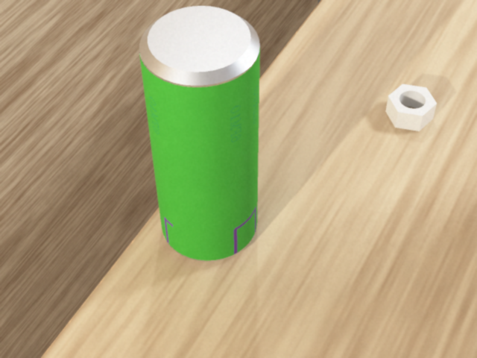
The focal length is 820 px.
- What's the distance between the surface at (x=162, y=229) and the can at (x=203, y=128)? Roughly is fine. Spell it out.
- Ten centimetres
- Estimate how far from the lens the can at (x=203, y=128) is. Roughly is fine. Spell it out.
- Thirty-six centimetres
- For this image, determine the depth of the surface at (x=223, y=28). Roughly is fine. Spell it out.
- Thirty-six centimetres
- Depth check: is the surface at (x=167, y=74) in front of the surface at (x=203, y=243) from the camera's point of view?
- Yes
